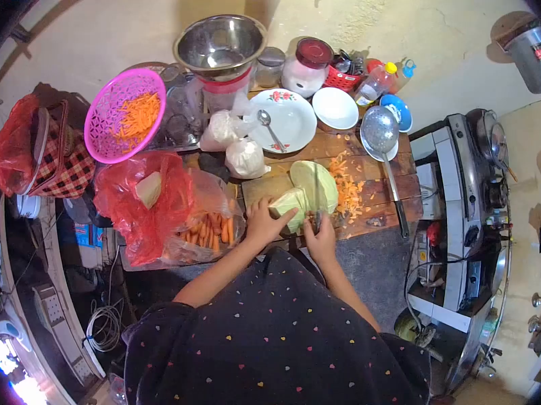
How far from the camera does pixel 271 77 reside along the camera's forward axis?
22.98 inches

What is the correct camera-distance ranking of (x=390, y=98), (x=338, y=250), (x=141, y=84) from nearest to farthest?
1. (x=141, y=84)
2. (x=390, y=98)
3. (x=338, y=250)

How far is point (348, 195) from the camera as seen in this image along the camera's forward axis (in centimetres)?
61.1

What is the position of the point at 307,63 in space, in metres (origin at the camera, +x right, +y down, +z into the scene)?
(0.097, -0.374, 0.460)

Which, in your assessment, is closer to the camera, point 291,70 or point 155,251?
point 155,251

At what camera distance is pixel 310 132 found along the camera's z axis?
57.0cm

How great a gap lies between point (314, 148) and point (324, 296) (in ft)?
1.500

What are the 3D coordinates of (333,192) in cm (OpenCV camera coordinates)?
(16.1, -2.6, 51.4)

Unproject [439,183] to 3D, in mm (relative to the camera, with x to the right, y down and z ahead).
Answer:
(1297, -149, 1203)

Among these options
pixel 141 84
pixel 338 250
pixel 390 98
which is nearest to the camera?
pixel 141 84

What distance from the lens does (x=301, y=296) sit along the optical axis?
301 mm

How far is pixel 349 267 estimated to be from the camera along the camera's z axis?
4.532 feet

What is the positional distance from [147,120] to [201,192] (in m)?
0.249

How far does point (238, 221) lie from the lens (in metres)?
0.554

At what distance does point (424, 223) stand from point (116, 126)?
2.028m

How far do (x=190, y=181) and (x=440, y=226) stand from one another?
69.42 inches

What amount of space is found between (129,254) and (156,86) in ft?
1.473

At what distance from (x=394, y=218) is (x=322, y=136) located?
0.379 m

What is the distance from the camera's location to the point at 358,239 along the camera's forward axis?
4.550 feet

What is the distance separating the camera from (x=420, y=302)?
1.273 meters

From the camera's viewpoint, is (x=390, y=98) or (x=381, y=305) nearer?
(x=390, y=98)

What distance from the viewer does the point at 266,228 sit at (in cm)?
45.4
